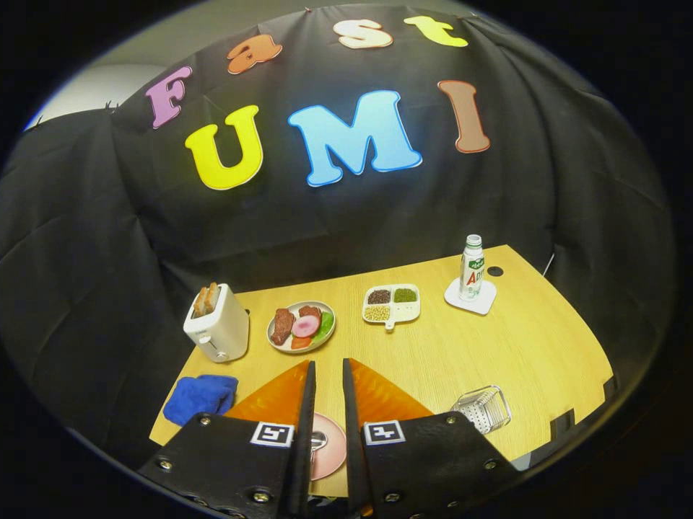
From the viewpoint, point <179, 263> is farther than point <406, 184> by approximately 11 cm.
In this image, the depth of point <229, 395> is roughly 39 cm.
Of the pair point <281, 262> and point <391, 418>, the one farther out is point <281, 262>.
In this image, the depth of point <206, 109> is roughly 48 cm.
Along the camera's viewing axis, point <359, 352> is 51 cm out.
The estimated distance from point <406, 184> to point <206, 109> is 71 cm.
